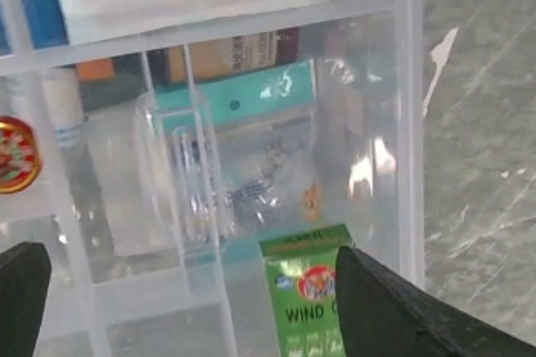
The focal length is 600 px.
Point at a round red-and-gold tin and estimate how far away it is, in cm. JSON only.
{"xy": [0, 153], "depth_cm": 19.4}
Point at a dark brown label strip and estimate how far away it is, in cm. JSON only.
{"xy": [239, 54], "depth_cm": 26.5}
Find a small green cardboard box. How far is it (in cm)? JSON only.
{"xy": [307, 302], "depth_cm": 22.1}
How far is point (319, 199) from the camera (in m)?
0.29
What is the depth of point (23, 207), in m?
0.20
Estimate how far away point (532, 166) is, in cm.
36.3
